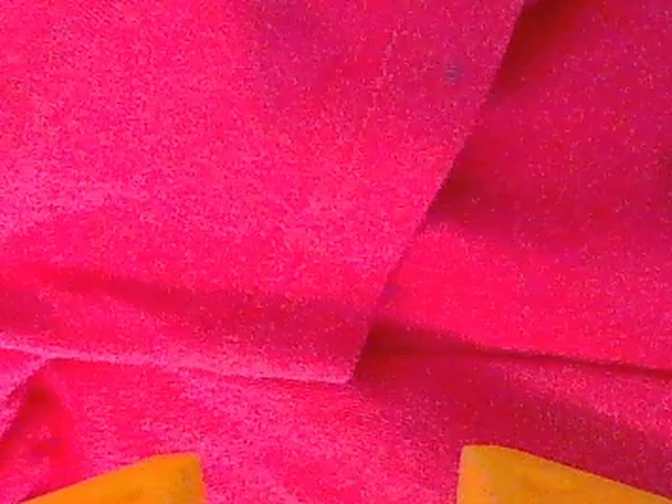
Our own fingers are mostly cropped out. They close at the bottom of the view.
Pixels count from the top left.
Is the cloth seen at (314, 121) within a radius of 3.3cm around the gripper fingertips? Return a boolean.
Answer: false
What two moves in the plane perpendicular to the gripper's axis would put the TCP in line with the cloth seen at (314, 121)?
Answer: 0.2cm left; 3.0cm up
